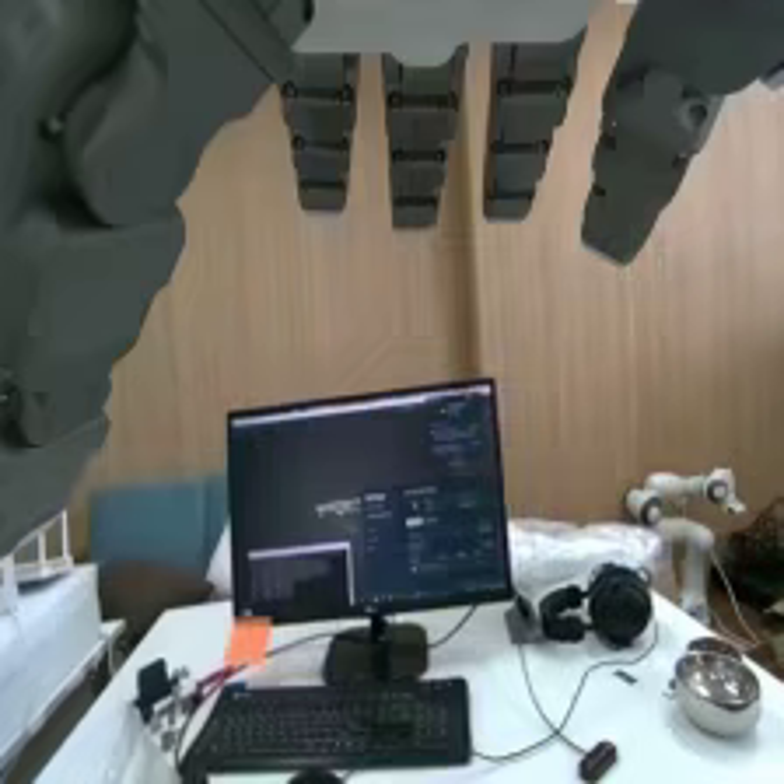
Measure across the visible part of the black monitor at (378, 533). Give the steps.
True size ≈ 53.5 cm
Opposite edges: (233, 546), (505, 522)
Apparent size = √((505 - 233)² + (546 - 522)²) = 273 px
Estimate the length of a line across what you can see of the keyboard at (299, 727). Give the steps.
True size ≈ 43.4 cm
Opposite edges: (202, 733), (468, 719)
Apparent size = √((468 - 202)² + (733 - 719)²) = 266 px
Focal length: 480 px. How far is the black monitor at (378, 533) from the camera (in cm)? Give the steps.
Distance from the camera = focal length · true size / apparent size = 480 · 53.5 / 273 = 94.1 cm
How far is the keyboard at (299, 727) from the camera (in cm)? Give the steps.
Distance from the camera = focal length · true size / apparent size = 480 · 43.4 / 266 = 78.3 cm
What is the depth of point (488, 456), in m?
0.945
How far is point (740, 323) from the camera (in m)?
2.810
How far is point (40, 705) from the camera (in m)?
0.920
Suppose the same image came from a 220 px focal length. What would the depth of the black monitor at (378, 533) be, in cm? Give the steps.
Distance from the camera = focal length · true size / apparent size = 220 · 53.5 / 273 = 43.1 cm
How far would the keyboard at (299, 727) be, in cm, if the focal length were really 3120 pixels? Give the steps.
Distance from the camera = focal length · true size / apparent size = 3120 · 43.4 / 266 = 509.1 cm
